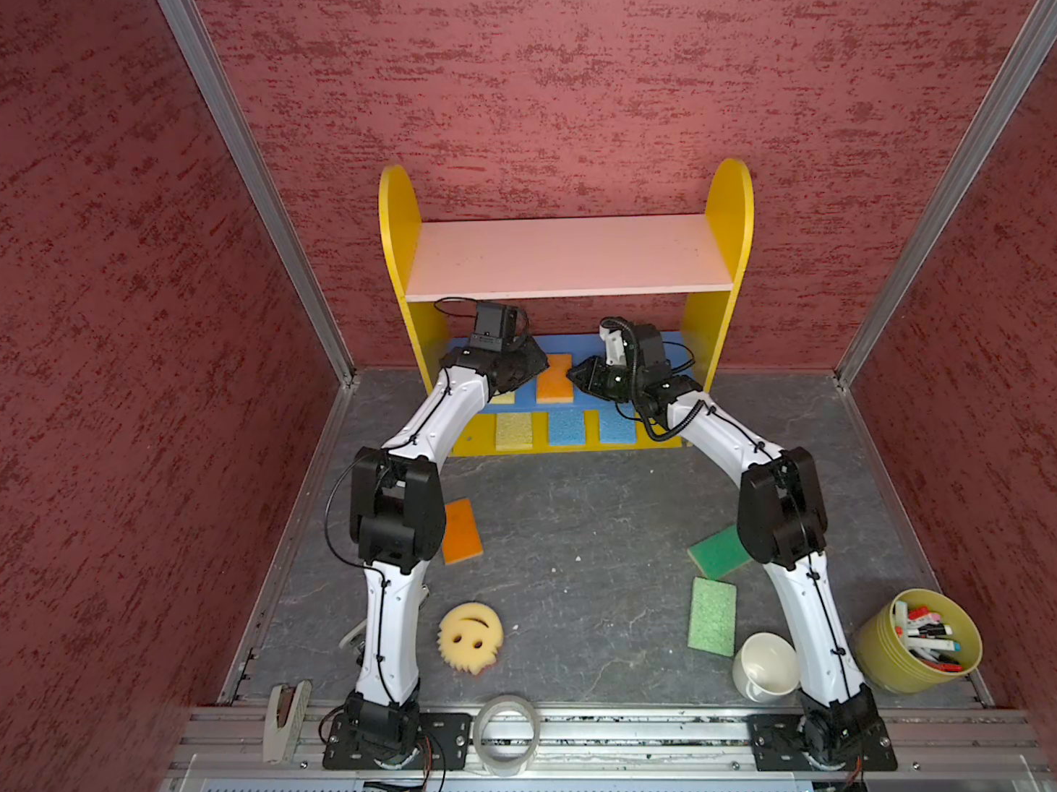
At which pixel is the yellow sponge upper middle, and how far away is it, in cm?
(512, 431), 110.2 cm
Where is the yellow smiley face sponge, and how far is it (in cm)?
(473, 627), 82.7 cm
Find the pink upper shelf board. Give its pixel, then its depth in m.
(596, 256), 0.832 m
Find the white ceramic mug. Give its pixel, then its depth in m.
(766, 665), 0.819 m
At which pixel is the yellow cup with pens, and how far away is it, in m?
(922, 640), 0.767 m
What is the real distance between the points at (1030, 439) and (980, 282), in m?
0.280
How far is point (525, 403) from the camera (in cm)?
97.8
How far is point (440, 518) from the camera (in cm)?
62.2
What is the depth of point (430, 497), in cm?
58.0
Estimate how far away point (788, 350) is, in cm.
122.9
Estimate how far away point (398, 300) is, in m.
0.776
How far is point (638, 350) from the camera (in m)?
0.808
